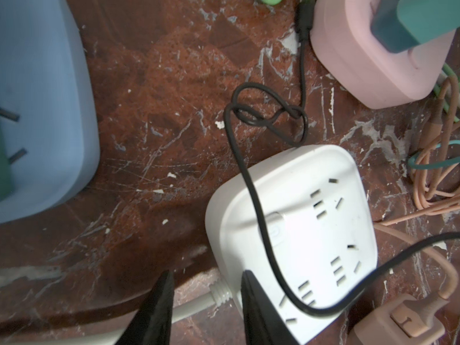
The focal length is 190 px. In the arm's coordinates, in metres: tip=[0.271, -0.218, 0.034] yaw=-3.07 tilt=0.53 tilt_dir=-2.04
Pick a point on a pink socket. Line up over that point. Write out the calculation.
Pink socket: pixel (374, 59)
Spot straight below the gripper: (192, 258)
Offset right in the picture ≈ 0.105 m
Offset up in the picture ≈ 0.114 m
Picture right, in the arm's axes = (cos(yaw), sin(yaw)) = (cos(-3.07), sin(-3.07)) = (-0.997, -0.072)
Picture up, in the arm's axes = (-sin(yaw), cos(yaw)) = (0.072, -0.997)
Move = offset right × picture right + offset up × picture up = 0.105 × (-0.997, -0.072) + 0.114 × (0.072, -0.997) = (-0.096, -0.121) m
Goal = tip + move = (0.271, -0.218) + (-0.096, -0.121) = (0.175, -0.339) m
Distance to move = √((-0.096)² + (-0.121)²) = 0.154 m
Lined up to begin with (within 0.02 m)? 0.154 ≥ 0.02, so no
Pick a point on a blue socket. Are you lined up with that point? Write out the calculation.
Blue socket: pixel (36, 104)
Spot straight below the gripper: (192, 258)
Offset right in the picture ≈ -0.064 m
Offset up in the picture ≈ 0.074 m
Picture right, in the arm's axes = (cos(yaw), sin(yaw)) = (cos(-3.07), sin(-3.07)) = (-0.997, -0.072)
Picture up, in the arm's axes = (-sin(yaw), cos(yaw)) = (0.072, -0.997)
Move = offset right × picture right + offset up × picture up = -0.064 × (-0.997, -0.072) + 0.074 × (0.072, -0.997) = (0.069, -0.069) m
Goal = tip + move = (0.271, -0.218) + (0.069, -0.069) = (0.340, -0.287) m
Distance to move = √(0.069² + (-0.069)²) = 0.098 m
Lined up (within 0.02 m)? 0.098 ≥ 0.02, so no
